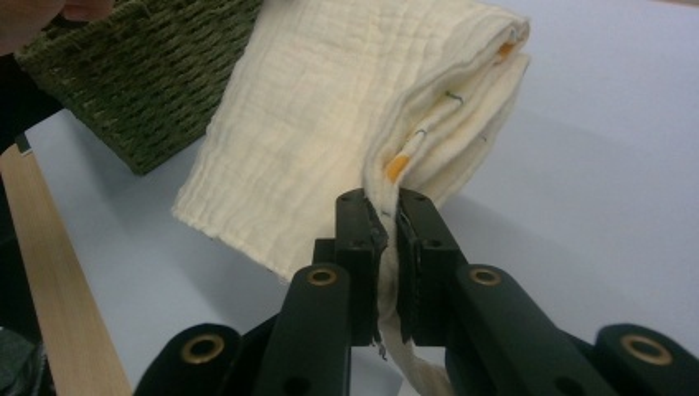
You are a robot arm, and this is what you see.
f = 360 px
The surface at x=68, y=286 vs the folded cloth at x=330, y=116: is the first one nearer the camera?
No.
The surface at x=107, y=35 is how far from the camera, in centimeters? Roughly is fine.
About 25 centimeters from the camera.
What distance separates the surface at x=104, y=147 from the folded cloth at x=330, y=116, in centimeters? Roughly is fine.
Straight line: 32 centimeters.
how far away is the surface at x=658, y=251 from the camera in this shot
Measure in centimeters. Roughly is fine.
Maybe 19 centimeters.
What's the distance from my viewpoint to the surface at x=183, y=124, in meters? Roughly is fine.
About 0.32 meters.
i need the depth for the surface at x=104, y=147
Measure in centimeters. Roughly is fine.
About 36 centimeters.
